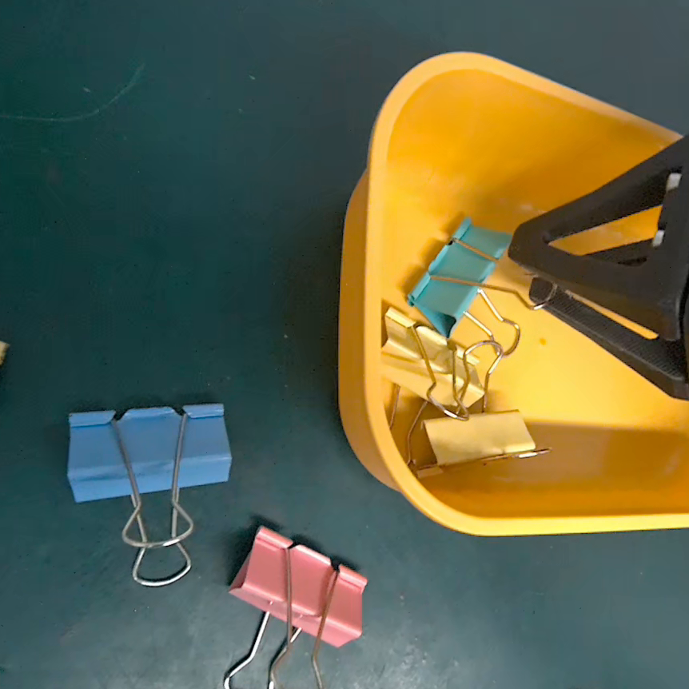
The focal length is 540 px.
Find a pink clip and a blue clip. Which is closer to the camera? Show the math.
Pink clip: pixel (260, 579), depth: about 20.1 cm
Blue clip: pixel (467, 260), depth: about 25.4 cm
Depths: 20.1 < 25.4
Answer: pink clip
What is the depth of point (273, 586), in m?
0.202
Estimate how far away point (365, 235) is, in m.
0.173
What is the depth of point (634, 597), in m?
0.301
